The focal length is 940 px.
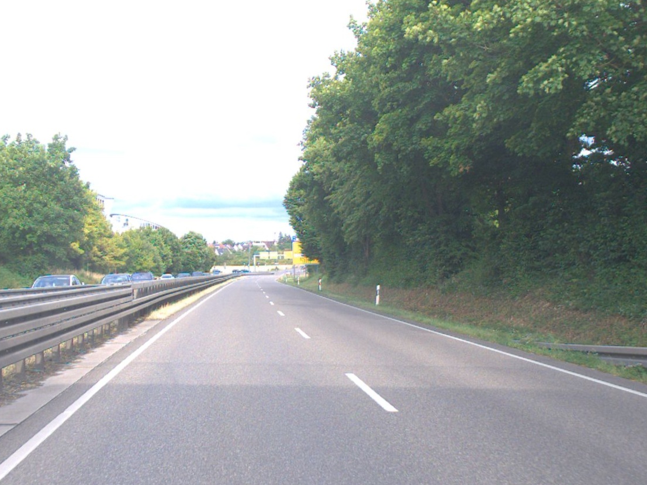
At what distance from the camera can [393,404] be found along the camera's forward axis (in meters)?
11.0

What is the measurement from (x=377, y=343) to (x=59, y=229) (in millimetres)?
56208

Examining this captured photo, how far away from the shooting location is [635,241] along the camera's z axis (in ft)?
85.9

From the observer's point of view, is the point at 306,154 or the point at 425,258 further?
the point at 306,154

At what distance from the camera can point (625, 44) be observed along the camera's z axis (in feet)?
70.2

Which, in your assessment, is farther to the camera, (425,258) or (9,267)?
(9,267)

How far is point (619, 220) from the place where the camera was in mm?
27942

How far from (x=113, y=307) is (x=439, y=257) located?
30.1 m

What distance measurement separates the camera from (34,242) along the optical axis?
243 feet

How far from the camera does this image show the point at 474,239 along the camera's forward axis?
157 ft

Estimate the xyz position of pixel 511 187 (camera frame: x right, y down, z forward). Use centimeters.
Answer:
(663, -185, 3420)

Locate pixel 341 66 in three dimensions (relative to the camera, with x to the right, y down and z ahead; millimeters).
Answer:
(905, -8591, 48766)

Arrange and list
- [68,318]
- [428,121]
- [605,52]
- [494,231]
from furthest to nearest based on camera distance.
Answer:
[494,231] > [428,121] > [605,52] > [68,318]

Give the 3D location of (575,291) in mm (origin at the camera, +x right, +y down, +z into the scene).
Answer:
(7663, 1454, 29450)

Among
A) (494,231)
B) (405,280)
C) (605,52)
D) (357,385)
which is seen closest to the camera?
(357,385)

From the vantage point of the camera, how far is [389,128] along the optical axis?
119ft

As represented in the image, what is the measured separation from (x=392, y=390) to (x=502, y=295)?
970 inches

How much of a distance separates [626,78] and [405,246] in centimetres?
3697

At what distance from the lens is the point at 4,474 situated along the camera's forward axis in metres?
6.93

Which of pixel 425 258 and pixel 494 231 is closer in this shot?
pixel 494 231

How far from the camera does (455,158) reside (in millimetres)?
32859

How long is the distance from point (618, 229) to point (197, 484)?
22894 mm

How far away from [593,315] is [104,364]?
51.1 ft
